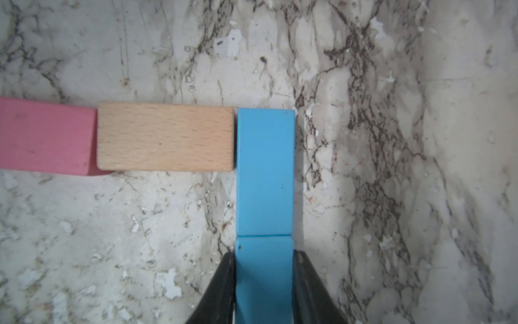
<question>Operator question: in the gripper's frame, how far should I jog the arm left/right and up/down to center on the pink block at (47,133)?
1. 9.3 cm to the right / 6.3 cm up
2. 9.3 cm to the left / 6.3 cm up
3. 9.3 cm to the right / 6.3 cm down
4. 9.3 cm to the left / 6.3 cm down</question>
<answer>2</answer>
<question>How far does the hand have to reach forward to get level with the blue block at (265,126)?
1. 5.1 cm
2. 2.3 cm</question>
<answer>2</answer>
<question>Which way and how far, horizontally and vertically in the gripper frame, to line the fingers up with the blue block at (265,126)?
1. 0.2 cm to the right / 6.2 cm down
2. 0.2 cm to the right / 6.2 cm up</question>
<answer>2</answer>
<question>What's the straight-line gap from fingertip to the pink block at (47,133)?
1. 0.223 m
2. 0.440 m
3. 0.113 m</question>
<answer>3</answer>
